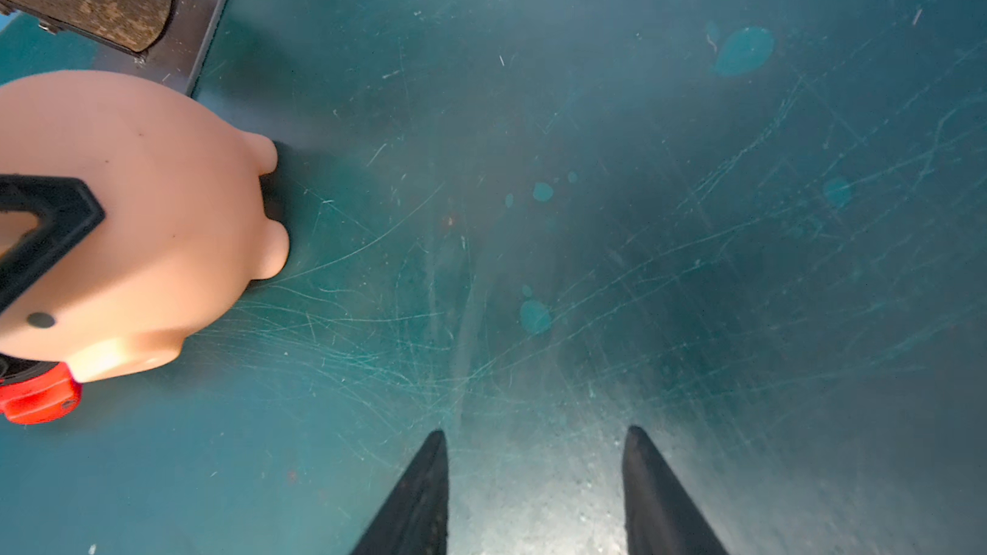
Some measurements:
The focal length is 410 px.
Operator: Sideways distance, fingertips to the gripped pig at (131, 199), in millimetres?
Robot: 143 mm left
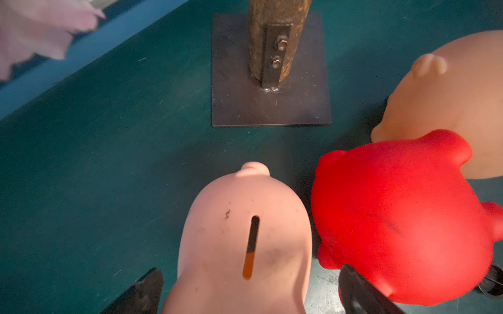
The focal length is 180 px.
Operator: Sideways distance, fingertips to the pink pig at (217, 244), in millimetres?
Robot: 17 mm left
